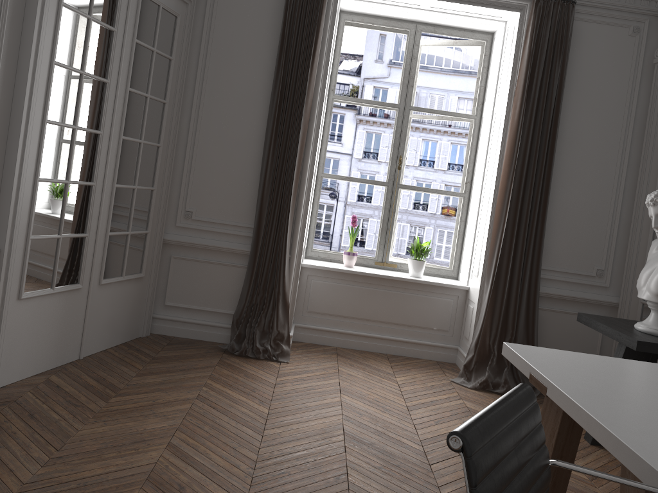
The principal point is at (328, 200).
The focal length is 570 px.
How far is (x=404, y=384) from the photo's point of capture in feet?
13.8

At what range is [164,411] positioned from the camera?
3.15m

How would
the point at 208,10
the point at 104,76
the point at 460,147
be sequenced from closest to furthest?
the point at 104,76 → the point at 208,10 → the point at 460,147

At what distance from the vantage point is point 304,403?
356 cm

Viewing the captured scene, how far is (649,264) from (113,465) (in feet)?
10.8

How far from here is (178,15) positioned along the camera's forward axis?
4.31 m

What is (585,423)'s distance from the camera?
183 cm

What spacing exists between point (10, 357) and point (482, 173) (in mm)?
3790

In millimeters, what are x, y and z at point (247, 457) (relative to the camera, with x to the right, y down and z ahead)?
(-396, 1252, 2765)

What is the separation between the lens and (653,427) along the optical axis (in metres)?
1.76

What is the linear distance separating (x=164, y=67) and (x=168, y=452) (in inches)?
108

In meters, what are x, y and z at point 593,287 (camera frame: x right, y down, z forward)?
(2.17, 0.71, 4.66)

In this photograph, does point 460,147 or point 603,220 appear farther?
point 460,147

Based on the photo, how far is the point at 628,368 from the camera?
2510 millimetres

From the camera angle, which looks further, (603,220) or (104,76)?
(603,220)

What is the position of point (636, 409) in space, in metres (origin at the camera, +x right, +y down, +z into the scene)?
(1.04, 0.71, 1.92)

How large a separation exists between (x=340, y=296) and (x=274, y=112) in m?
1.70

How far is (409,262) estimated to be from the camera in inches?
201

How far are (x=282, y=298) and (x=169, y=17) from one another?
2.31 metres

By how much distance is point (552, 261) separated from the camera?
4653 millimetres

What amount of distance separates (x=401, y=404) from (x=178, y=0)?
132 inches

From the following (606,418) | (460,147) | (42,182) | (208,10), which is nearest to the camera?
(606,418)

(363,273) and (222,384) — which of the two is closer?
(222,384)
